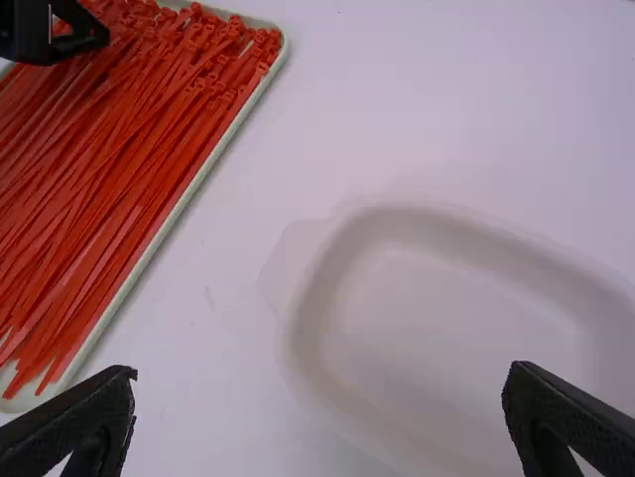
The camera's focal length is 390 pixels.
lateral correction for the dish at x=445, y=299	Right
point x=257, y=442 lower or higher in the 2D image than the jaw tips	Lower
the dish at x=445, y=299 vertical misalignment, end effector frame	2.8 inches down
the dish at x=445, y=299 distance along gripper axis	5.7 inches
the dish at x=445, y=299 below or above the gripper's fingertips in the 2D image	Above
